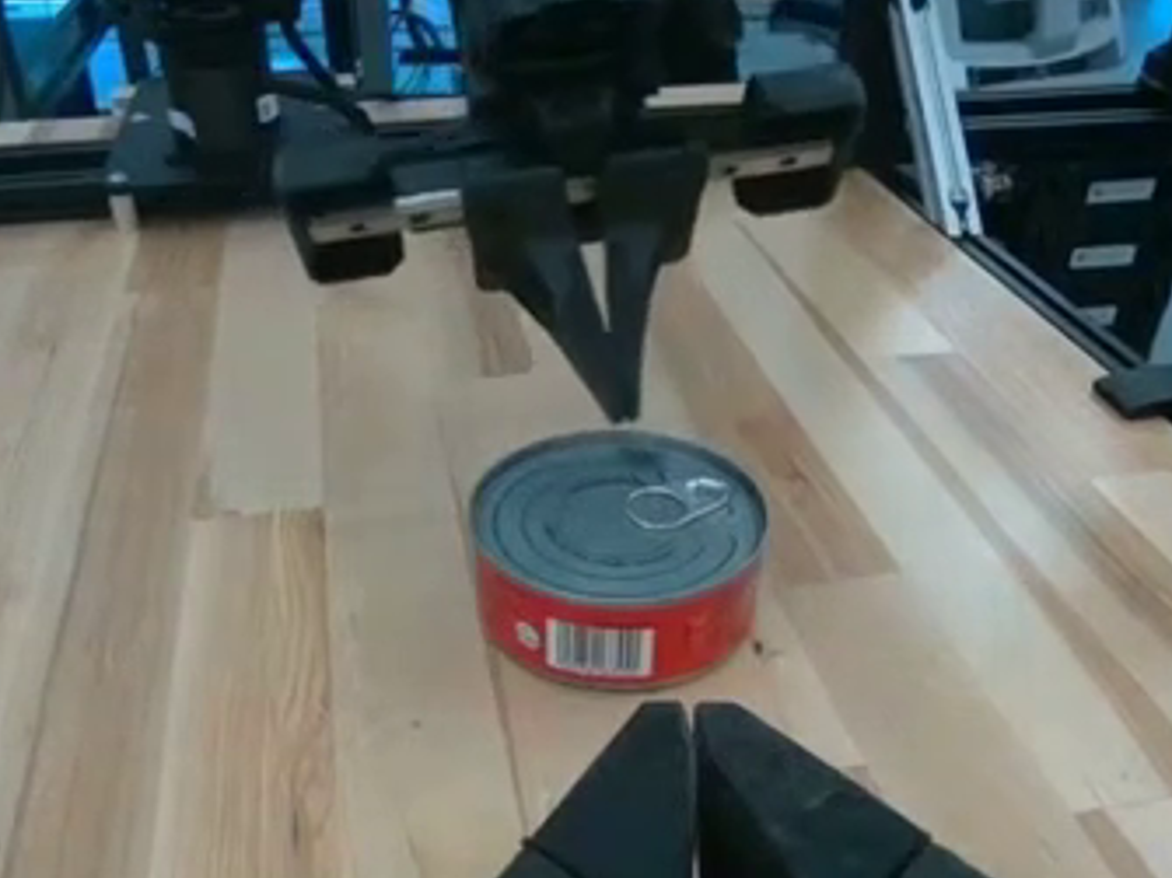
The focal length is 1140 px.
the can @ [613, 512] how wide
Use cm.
7.7 cm
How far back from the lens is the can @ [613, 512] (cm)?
32.7 cm
